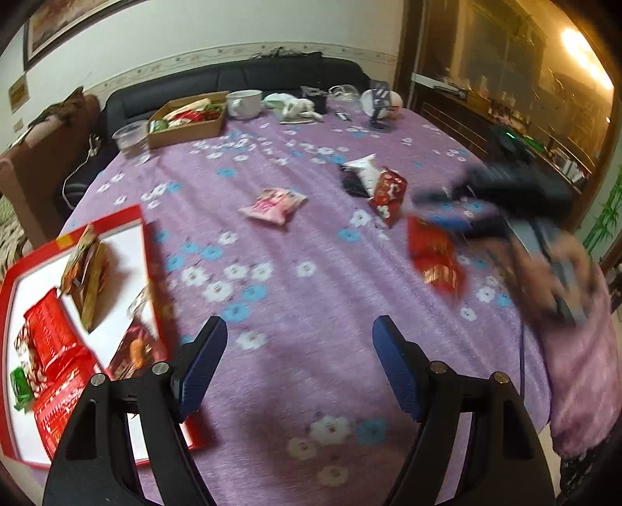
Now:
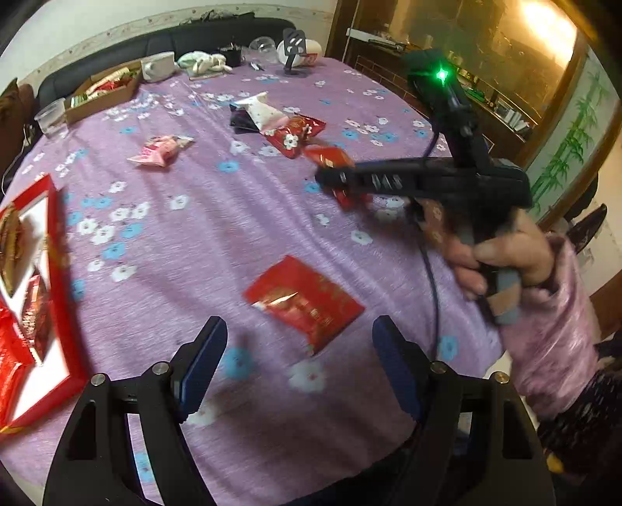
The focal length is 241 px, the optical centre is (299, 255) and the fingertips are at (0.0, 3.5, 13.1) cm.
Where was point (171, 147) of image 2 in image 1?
[288, 205]
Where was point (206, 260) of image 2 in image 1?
[342, 337]
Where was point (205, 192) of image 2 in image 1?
[332, 263]
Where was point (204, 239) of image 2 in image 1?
[337, 315]
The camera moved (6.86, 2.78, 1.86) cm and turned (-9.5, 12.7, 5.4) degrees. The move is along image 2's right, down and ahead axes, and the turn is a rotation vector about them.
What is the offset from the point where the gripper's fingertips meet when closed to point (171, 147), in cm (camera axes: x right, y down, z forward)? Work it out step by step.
Match in image 1: (288, 205)
Lens distortion: too large to triangulate
Depth ≈ 22.4 cm
Right of the camera ≈ -14.4 cm
Down from the camera ≈ -12.2 cm
Offset = (right, down, depth) - fingertips = (-14.4, -12.2, 22.4) - (0.0, 3.5, 13.1) = (-14.4, -15.7, 9.3) cm
Would the fingertips close on that exact spot? no
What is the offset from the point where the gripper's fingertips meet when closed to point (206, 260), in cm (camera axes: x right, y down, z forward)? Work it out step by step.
Match in image 1: (342, 337)
Lens distortion: too large to triangulate
Depth ≈ 17.4 cm
Right of the camera ≈ -7.0 cm
Down from the camera ≈ 0.4 cm
Offset = (right, down, depth) - fingertips = (-7.0, 0.4, 17.4) - (0.0, 3.5, 13.1) = (-7.0, -3.1, 4.3) cm
Would the fingertips close on that exact spot? no
